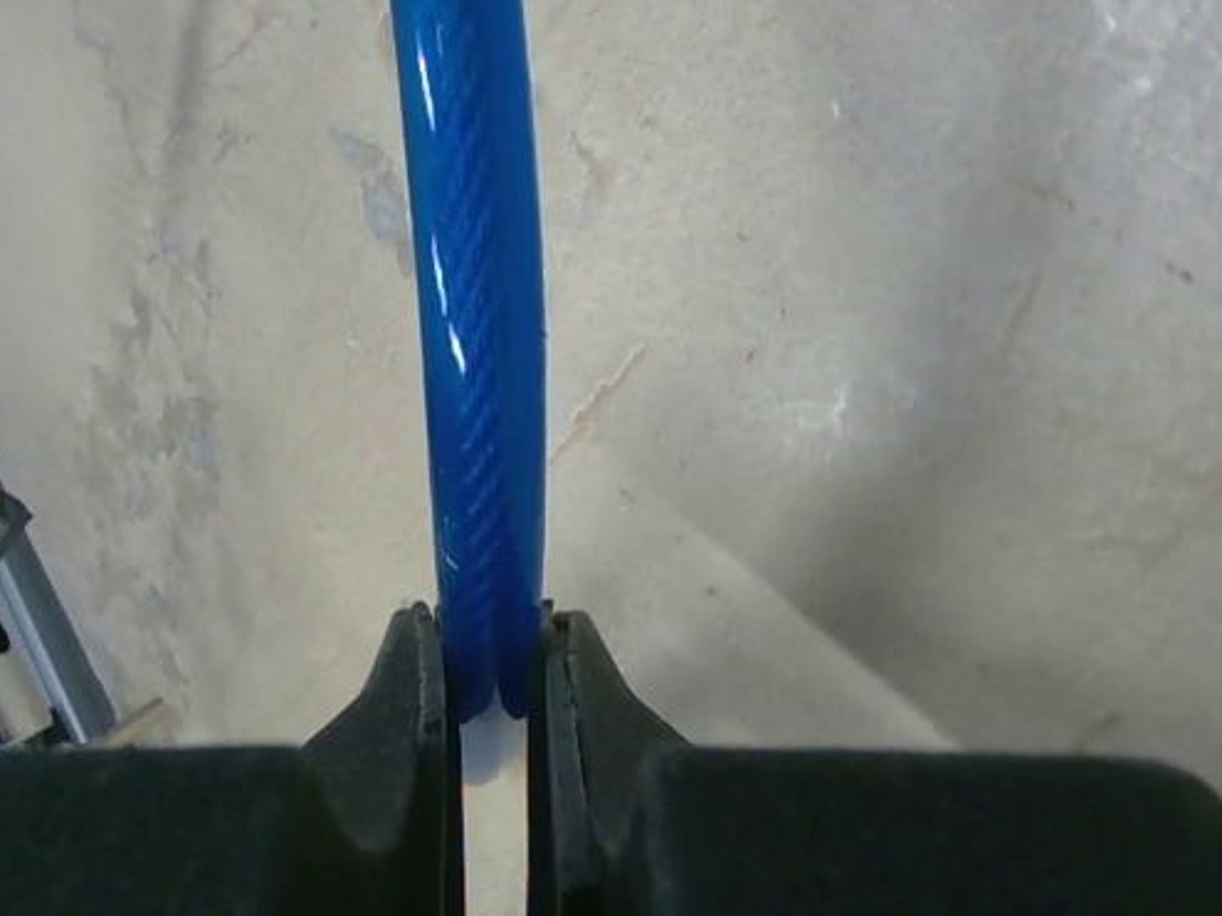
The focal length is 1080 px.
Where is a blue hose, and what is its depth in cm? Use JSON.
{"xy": [465, 99], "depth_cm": 9.2}
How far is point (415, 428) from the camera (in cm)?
22.6
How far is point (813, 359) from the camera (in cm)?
14.9
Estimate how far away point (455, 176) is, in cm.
9.3
